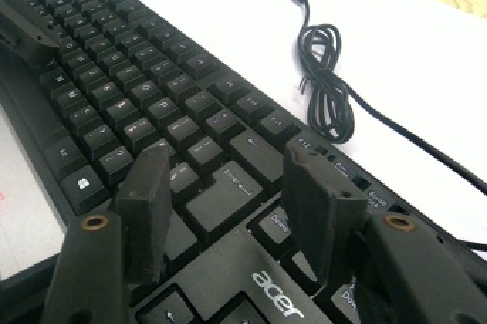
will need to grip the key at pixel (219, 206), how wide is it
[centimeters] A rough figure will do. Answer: 2 cm.
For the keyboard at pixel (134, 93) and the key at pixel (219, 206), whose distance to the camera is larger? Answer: The keyboard.
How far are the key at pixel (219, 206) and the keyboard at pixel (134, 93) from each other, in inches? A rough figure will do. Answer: 3 in.
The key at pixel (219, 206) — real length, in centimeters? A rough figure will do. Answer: 3 cm.
